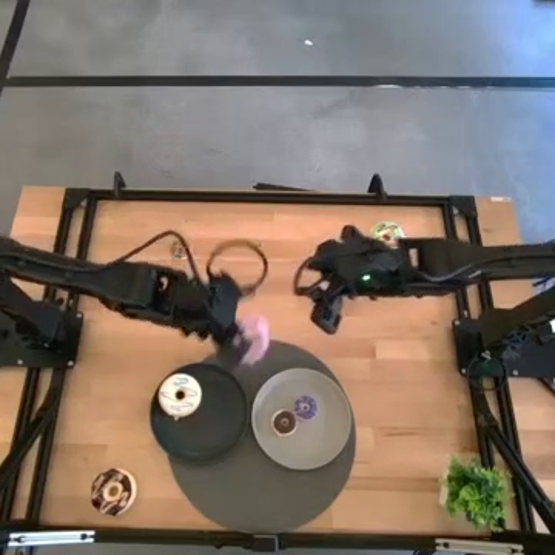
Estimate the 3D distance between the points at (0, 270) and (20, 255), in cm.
3.2
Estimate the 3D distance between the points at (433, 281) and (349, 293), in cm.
14.6
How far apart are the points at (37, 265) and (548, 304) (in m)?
0.782
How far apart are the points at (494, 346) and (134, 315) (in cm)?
66.0
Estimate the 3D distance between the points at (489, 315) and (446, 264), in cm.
32.6
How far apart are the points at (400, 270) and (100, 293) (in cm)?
41.2
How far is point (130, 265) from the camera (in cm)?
69.0
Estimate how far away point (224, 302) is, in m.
0.701
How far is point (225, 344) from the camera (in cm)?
78.2
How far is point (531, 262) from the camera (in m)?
0.655
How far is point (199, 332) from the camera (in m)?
0.785
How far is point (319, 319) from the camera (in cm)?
75.6
